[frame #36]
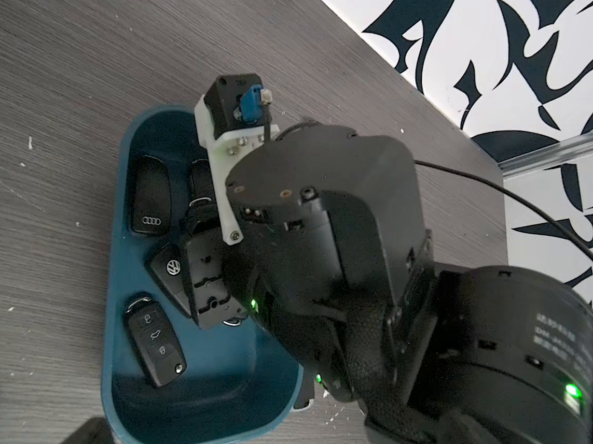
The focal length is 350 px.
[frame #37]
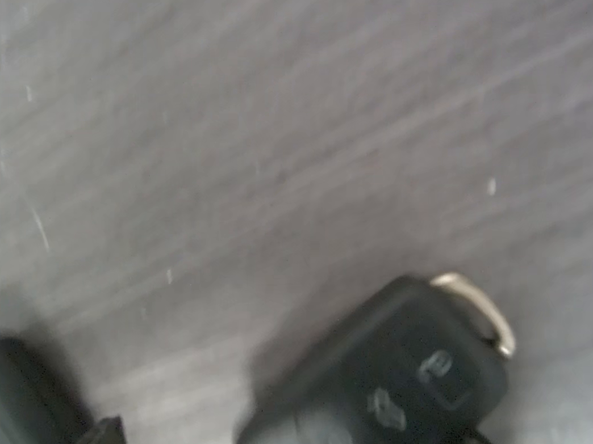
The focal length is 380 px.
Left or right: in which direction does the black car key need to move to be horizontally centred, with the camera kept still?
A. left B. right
A
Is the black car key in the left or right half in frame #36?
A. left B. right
A
